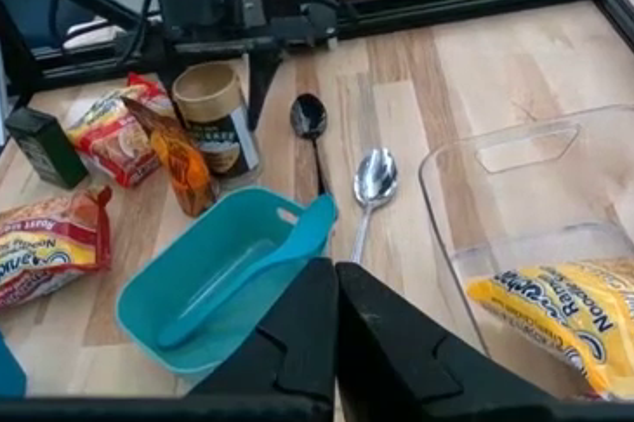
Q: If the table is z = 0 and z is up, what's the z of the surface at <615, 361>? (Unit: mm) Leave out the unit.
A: 86
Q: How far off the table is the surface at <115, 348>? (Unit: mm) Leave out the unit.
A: 0
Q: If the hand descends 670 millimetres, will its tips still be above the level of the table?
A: No.
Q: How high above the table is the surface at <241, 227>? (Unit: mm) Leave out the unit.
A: 30
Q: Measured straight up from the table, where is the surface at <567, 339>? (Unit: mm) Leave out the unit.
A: 86
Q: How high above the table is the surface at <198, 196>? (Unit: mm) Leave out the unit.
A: 21
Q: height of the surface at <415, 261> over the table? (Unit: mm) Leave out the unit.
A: 0
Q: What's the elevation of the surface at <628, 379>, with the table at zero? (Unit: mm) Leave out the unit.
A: 86
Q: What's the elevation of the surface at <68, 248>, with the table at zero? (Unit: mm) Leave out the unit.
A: 41
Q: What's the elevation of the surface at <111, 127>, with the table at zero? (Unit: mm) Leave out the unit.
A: 49
